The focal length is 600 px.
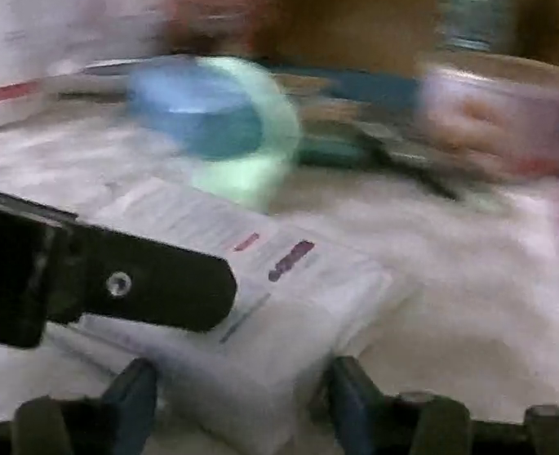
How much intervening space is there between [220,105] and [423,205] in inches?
4.30

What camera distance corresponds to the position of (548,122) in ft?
0.959

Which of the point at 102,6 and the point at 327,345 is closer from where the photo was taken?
the point at 327,345

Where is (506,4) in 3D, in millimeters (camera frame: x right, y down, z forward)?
(205, -198, 493)

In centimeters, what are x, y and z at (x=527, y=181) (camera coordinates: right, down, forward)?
(13.2, -2.4, 30.4)

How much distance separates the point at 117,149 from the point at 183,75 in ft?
0.187

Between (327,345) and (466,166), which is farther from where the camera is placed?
(466,166)

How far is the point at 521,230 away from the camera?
10.26 inches

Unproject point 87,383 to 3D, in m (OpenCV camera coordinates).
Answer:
(-0.057, 0.047, 0.172)

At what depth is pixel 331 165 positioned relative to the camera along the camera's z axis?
0.315 m

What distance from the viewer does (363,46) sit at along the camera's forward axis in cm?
60.0

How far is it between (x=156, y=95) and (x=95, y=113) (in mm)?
86

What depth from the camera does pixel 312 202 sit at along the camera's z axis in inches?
11.10

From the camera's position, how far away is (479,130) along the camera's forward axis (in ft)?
1.000

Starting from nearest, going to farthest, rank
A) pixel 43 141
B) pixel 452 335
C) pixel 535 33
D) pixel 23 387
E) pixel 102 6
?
1. pixel 23 387
2. pixel 452 335
3. pixel 43 141
4. pixel 102 6
5. pixel 535 33

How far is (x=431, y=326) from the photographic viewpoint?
0.203m

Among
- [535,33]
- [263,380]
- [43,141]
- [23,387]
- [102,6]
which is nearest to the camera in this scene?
[263,380]

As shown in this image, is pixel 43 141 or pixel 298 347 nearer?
pixel 298 347

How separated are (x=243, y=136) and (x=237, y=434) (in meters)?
0.178

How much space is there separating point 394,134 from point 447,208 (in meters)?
0.057

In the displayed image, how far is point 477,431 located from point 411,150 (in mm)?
228

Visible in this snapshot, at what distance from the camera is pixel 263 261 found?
153 mm

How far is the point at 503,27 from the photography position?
1.646 feet
